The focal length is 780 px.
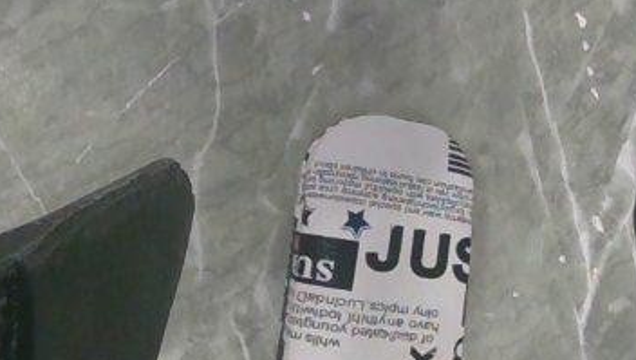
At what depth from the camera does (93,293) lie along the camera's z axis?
0.12 meters

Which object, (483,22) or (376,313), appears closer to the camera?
(376,313)

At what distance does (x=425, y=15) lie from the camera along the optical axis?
0.30 meters

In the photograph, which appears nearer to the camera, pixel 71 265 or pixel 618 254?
pixel 71 265

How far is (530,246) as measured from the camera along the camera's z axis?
301mm

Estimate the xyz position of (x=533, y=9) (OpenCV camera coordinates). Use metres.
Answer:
(0.087, -0.068, 0.303)

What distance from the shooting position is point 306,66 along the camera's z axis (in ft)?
0.99

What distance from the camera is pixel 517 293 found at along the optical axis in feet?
0.99

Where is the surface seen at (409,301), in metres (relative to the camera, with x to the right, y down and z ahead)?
(0.031, 0.040, 0.264)

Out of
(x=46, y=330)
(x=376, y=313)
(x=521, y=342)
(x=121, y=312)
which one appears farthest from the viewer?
(x=521, y=342)

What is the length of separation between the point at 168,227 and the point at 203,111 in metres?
0.16

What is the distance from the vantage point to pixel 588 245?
0.30 metres

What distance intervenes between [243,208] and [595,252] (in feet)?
0.45

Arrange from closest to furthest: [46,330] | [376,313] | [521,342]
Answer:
1. [46,330]
2. [376,313]
3. [521,342]

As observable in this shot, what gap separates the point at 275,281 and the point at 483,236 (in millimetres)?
80

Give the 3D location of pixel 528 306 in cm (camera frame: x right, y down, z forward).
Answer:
(8.2, 4.9, 30.0)

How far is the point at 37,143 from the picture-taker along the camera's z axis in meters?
0.30

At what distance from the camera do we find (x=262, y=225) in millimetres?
300

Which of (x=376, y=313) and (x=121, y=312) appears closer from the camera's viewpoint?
(x=121, y=312)

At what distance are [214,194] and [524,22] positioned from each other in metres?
0.14

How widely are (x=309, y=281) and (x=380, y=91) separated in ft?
0.27

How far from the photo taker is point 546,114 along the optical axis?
30.2 centimetres
